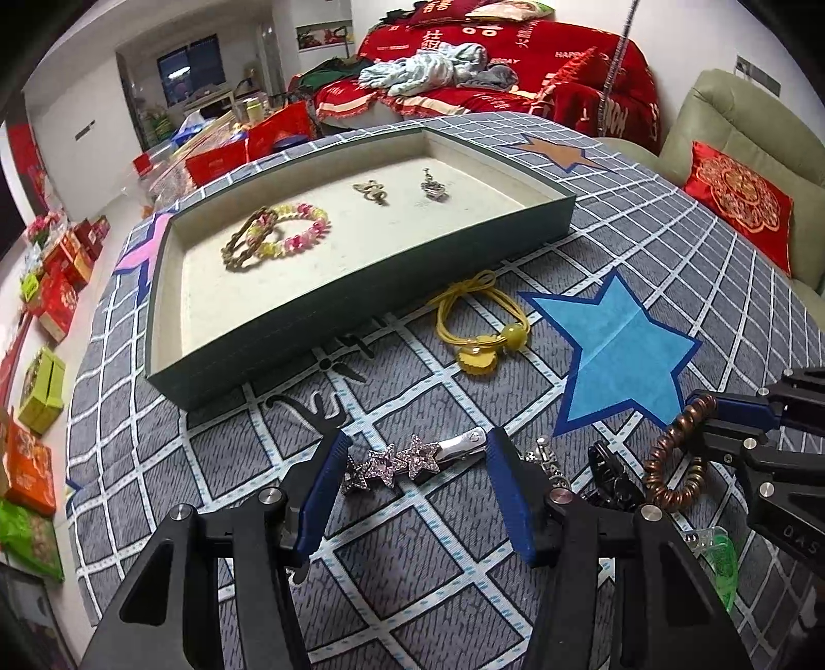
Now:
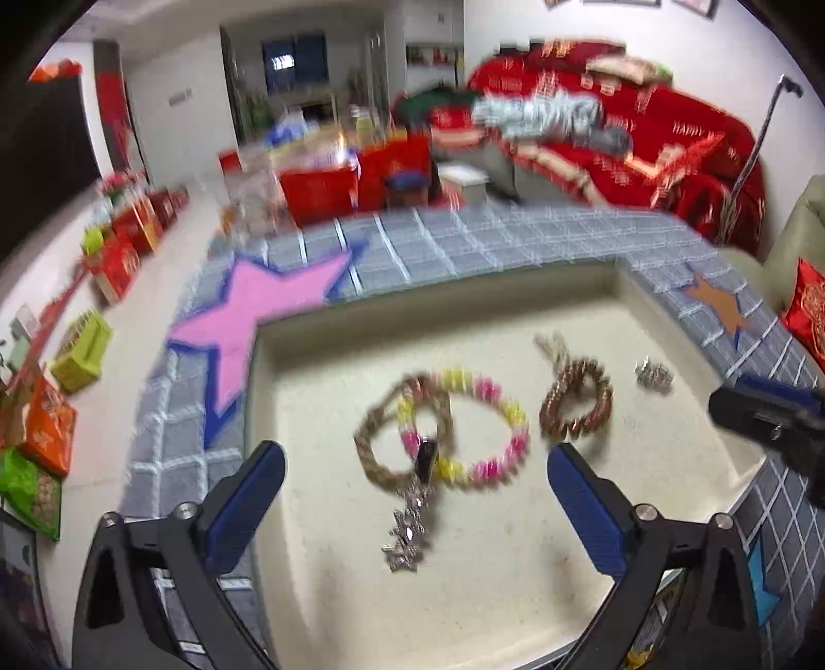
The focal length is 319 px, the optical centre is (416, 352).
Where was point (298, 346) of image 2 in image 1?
[195, 228]
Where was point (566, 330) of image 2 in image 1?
[379, 176]
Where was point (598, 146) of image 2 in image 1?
[481, 83]
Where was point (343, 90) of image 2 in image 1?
[240, 86]
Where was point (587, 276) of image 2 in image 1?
[396, 143]
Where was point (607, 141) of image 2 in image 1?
[491, 78]
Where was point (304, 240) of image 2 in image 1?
[203, 188]
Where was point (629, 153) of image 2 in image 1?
[514, 86]
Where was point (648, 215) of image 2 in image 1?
[496, 113]
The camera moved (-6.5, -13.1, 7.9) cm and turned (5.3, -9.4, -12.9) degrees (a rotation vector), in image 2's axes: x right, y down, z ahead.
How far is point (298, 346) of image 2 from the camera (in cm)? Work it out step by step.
Match in image 1: (195, 228)
Lens distortion: too large to triangulate
Depth by eye ≈ 19.6 cm
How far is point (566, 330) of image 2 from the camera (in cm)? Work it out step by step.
Match in image 1: (379, 176)
Lens distortion: too large to triangulate
Depth by eye ≈ 21.6 cm
